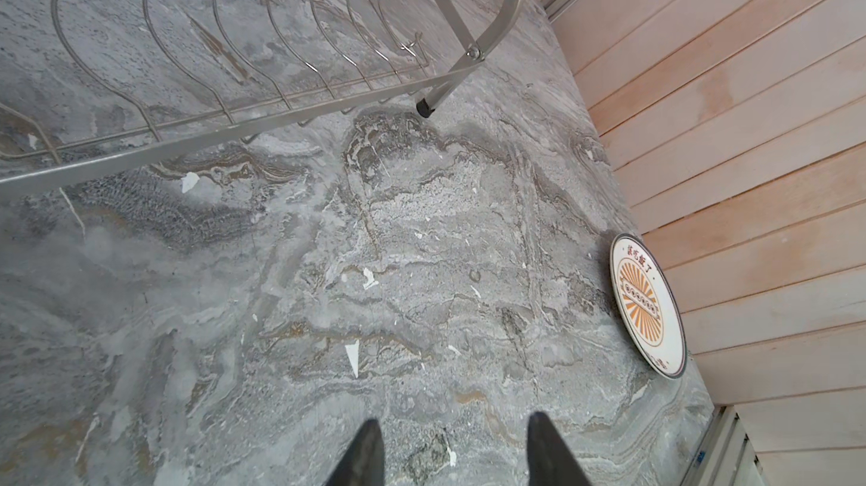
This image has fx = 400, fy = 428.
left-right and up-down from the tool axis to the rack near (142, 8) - Left: 18.6 centimetres / up: 7.9 centimetres.
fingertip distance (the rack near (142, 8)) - 28.4 centimetres.
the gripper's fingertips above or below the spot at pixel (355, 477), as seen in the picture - Above.
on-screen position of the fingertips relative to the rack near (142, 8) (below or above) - Below.
